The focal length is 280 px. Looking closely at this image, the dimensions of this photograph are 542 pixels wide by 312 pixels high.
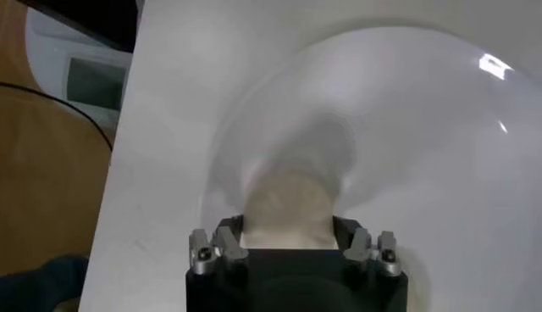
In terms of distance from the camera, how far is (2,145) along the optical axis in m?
1.108

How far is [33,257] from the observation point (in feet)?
3.629

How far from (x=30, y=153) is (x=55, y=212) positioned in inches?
10.06

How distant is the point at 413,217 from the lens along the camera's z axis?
0.801ft

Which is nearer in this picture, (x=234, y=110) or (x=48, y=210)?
(x=234, y=110)

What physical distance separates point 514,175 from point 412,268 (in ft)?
0.388

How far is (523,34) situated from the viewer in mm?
249

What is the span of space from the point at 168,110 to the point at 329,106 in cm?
14.7

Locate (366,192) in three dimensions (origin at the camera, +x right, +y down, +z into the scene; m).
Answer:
(0.081, 0.029, 0.246)

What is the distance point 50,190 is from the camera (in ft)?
3.623

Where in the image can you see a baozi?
[289, 203]

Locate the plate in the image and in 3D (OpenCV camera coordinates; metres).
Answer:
[423, 127], at (0.131, -0.028, 0.245)

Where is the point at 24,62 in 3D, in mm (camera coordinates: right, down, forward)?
(-969, -375, 1080)

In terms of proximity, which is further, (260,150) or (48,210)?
(48,210)

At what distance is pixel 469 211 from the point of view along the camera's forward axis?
24.2cm

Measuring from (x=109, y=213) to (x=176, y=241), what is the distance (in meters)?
0.068

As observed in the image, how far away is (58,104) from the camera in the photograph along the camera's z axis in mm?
1090

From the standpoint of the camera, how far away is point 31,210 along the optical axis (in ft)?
3.638
